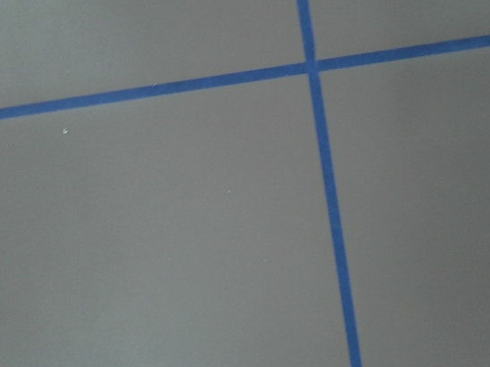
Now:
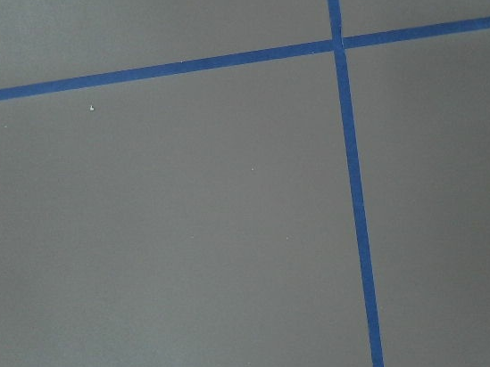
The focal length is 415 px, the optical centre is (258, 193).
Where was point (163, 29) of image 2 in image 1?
[136, 52]
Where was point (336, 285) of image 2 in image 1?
[313, 309]
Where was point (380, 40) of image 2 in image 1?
[355, 62]
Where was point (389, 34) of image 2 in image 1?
[364, 56]
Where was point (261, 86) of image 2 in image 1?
[234, 110]
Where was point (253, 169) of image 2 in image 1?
[227, 193]
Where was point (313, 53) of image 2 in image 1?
[287, 75]
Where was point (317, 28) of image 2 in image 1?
[290, 52]
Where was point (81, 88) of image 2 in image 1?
[54, 112]
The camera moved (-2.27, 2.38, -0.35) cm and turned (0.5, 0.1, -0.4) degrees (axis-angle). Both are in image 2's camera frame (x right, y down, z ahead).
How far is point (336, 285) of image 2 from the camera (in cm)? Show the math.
In image 1: (313, 309)
Lens distortion: small
With the camera's turn undone = (313, 309) rotated by (-0.5, -0.1, 0.4) degrees = (312, 313)
Disparity in y = 313 - 285 = 28 px
Pixels from centre = 313 - 193 = 120 px
Depth = (focal length * move down - pixels from centre * move ahead) / disparity = (415 * 2.38 - 120 * (-0.35)) / 28 = (987.7 - (-42)) / 28 = 1029.7 / 28 = 36.8 cm
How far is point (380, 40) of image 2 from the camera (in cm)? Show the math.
In image 1: (355, 62)
Lens distortion: small
With the camera's turn undone = (355, 62) rotated by (-0.5, -0.1, 0.4) degrees = (355, 67)
Disparity in y = 67 - 40 = 27 px
Pixels from centre = 67 - 193 = -126 px
Depth = (focal length * move down - pixels from centre * move ahead) / disparity = (415 * 2.38 - (-126) * (-0.35)) / 27 = (987.7 - 44.1) / 27 = 943.6 / 27 = 34.9 cm
